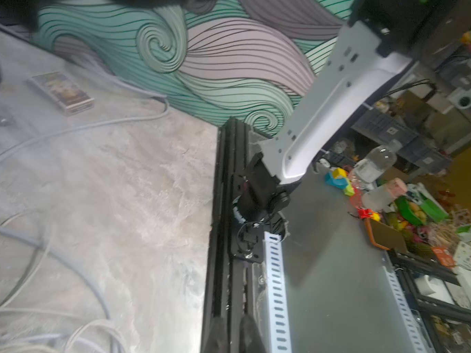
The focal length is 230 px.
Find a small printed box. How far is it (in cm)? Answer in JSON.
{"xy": [55, 84], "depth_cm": 43.3}
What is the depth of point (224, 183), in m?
0.509
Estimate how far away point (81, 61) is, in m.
0.525
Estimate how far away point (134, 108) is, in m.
0.515
